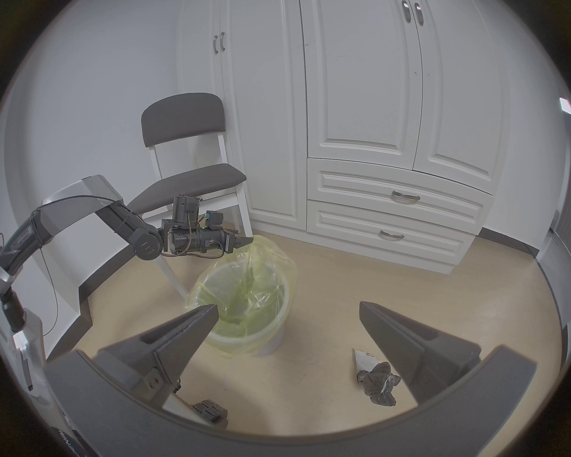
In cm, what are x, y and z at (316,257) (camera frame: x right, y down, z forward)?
(15.7, 14.4, 75.1)

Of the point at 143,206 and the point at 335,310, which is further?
the point at 335,310

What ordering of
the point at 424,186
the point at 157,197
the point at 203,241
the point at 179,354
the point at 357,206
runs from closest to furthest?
1. the point at 179,354
2. the point at 203,241
3. the point at 157,197
4. the point at 424,186
5. the point at 357,206

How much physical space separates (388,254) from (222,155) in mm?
940

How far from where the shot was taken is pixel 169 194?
36.2 centimetres

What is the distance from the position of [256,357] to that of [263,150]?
796 millimetres

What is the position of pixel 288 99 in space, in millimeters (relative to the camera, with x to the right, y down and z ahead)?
(15, -490, 483)

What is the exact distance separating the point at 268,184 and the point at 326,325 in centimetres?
65.6

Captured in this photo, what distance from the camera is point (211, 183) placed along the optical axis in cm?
40.3

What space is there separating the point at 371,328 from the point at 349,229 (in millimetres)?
655

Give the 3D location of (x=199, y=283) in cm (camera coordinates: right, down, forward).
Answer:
(-21.7, 14.0, 34.8)

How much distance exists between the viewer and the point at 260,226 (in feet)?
3.114

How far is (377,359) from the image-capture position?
1.121 feet

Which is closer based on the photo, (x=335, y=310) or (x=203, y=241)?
(x=203, y=241)

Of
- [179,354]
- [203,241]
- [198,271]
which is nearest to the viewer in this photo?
[179,354]

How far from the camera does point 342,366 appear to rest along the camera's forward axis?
0.348 m

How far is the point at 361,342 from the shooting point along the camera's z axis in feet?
1.311

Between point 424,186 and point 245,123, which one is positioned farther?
point 245,123

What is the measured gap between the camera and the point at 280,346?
16.58 inches

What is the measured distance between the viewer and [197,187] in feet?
1.271

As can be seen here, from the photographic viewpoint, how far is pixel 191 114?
52.2 centimetres

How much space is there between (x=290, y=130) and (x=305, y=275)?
2.000ft

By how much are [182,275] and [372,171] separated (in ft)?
3.158
